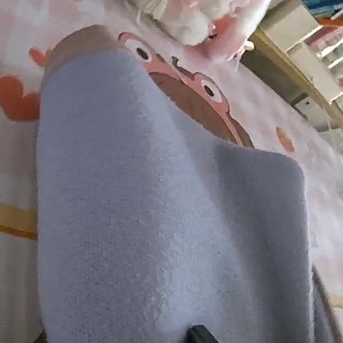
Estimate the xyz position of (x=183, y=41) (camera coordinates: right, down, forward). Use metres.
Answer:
(0.014, -0.133, 0.409)

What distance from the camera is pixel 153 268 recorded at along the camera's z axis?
0.129 meters

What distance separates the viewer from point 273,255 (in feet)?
0.675

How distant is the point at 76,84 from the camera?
16.6cm

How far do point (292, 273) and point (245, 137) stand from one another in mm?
225

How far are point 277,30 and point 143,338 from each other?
0.526 m

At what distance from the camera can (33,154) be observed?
20.4 cm

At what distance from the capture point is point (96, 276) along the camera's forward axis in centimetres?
12.4

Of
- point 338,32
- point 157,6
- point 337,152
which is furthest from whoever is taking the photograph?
point 337,152

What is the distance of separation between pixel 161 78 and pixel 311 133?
346 millimetres

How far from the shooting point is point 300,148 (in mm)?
529

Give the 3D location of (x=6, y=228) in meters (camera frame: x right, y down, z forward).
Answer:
(-0.072, 0.024, 0.170)

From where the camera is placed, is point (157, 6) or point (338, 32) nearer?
point (157, 6)

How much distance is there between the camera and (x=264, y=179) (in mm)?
224

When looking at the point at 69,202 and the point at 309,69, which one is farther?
the point at 309,69

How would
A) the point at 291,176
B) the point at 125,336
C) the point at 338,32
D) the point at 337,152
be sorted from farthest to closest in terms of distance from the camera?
the point at 337,152, the point at 338,32, the point at 291,176, the point at 125,336

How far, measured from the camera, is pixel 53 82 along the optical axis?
17.1 cm

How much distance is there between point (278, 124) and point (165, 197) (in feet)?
1.288

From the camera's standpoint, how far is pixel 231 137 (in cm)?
38.5

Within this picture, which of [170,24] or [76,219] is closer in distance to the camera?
[76,219]

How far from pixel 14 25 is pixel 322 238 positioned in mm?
367

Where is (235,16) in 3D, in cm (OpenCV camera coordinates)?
(6.7, -15.8, 39.8)

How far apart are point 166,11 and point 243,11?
78mm
